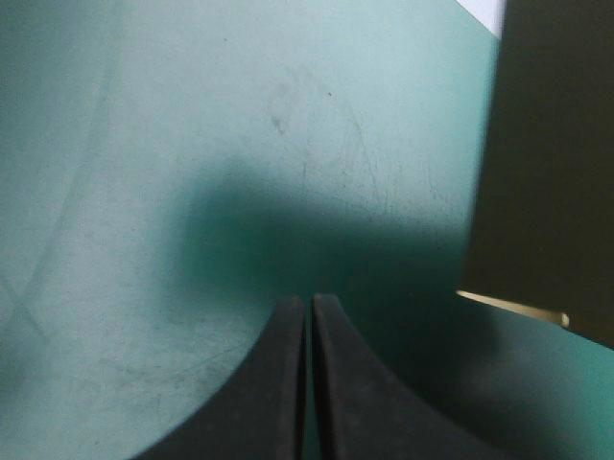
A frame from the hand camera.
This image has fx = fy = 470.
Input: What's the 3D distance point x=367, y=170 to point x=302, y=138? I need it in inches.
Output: 2.9 inches.
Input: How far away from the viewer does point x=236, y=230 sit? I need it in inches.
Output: 12.8 inches.
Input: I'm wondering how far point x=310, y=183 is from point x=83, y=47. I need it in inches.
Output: 7.1 inches.
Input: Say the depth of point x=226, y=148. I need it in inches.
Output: 13.2 inches.
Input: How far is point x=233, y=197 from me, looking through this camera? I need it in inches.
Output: 13.0 inches.
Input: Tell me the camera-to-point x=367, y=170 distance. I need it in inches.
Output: 16.6 inches.
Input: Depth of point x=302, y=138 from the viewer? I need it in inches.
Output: 15.0 inches.
